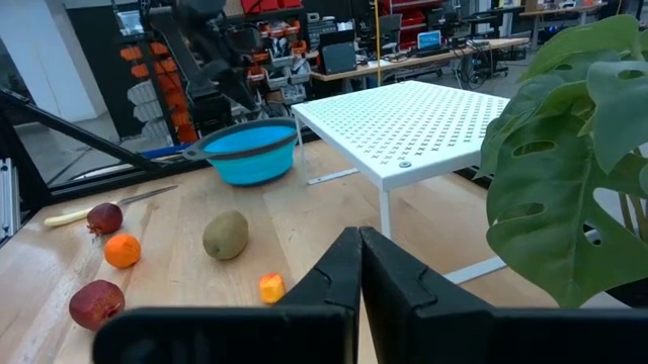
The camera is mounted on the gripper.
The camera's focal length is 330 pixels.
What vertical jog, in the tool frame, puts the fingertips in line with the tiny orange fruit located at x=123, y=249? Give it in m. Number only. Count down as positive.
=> 0.167
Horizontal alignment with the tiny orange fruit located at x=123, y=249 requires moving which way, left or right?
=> left
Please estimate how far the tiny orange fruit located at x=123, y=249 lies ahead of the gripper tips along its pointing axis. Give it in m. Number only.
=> 0.259
